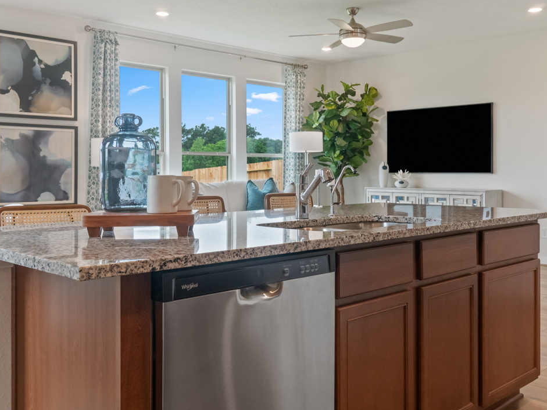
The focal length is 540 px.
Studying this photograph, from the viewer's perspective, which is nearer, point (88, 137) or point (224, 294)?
point (224, 294)

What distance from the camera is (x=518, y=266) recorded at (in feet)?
7.83

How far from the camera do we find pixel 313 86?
772cm

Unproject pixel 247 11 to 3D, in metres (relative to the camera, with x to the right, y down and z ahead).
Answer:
(-0.25, -1.86, 5.19)

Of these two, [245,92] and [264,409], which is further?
[245,92]

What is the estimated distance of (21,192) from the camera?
5096mm

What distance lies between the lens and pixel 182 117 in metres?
6.43

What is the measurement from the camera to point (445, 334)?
2.00 meters

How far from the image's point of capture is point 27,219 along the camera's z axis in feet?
7.09

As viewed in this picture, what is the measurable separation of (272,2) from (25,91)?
2.46 metres

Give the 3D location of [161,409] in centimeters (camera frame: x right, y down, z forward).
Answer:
(-24, 45, 118)

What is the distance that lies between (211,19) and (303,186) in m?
3.70

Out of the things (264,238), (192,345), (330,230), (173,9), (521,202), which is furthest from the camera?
(521,202)

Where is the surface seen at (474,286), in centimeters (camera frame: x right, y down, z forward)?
(80, 33, 214)

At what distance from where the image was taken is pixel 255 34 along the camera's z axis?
19.9 feet

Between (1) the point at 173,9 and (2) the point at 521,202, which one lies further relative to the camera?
(2) the point at 521,202

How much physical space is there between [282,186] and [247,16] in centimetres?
273

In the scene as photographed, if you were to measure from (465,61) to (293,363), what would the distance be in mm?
5939

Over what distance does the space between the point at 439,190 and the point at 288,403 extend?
529 cm

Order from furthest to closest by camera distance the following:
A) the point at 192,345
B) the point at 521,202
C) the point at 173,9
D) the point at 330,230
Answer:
the point at 521,202, the point at 173,9, the point at 330,230, the point at 192,345

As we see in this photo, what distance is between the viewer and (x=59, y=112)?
5.28 meters

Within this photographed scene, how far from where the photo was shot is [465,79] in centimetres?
651

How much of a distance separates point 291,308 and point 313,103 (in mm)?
6175
